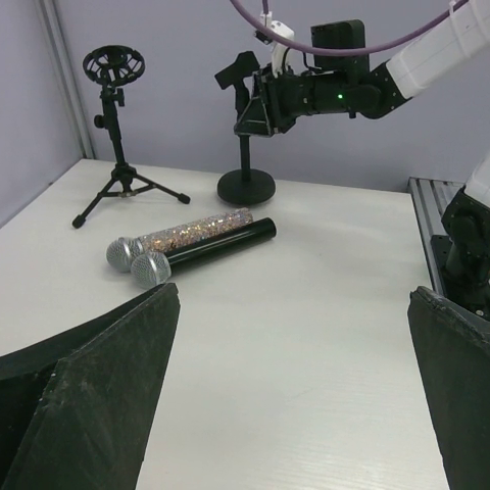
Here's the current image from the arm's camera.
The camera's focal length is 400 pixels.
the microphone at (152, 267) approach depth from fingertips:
23.9 centimetres.
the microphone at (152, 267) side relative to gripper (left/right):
Left.
